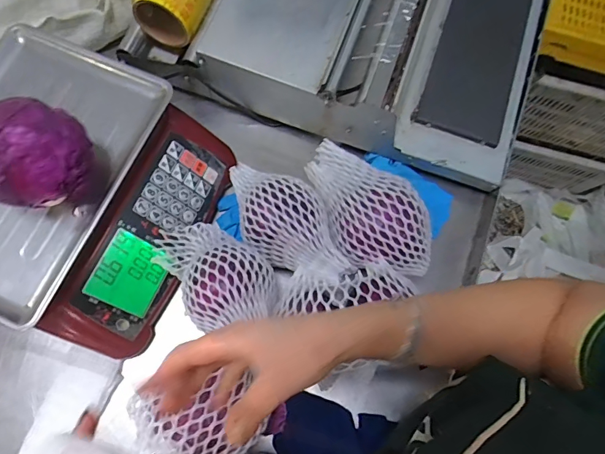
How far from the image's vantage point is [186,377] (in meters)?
0.327

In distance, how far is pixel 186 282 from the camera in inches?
18.97

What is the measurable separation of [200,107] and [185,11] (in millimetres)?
143

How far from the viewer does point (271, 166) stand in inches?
28.64

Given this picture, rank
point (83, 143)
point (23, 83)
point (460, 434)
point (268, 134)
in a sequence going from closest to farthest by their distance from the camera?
point (460, 434)
point (83, 143)
point (23, 83)
point (268, 134)

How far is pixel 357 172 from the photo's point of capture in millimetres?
535

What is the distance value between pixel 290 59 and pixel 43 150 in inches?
12.64

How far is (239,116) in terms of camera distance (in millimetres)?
658

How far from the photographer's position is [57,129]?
0.395m

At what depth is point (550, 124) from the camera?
115.0 centimetres

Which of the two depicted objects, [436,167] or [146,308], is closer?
[146,308]

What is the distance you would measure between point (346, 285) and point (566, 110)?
2.916 ft

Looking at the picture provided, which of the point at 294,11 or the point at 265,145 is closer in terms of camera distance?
the point at 294,11

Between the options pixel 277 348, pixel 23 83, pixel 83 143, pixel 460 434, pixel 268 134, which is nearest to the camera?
pixel 277 348

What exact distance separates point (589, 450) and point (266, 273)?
0.333m

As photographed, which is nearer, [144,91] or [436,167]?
[144,91]

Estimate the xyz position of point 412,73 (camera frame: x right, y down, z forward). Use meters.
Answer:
(0.159, -0.223, 0.623)

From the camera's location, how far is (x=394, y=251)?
51.6 cm

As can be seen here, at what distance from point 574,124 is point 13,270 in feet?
4.066

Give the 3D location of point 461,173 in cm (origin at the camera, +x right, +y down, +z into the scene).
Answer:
(22.6, -7.7, 61.6)

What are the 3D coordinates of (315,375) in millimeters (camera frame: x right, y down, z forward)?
(8, 102, 289)

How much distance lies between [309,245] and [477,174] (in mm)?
276

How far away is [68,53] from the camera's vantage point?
513 millimetres
